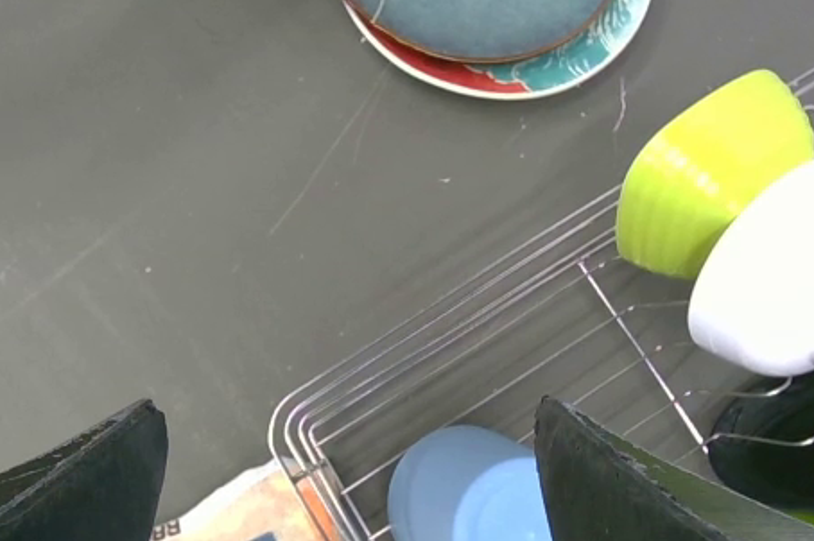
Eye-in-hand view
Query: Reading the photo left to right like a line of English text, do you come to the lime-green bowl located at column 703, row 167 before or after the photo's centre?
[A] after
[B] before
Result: A
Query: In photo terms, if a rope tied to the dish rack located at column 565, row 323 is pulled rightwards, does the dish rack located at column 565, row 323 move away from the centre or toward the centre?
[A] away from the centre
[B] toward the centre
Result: A
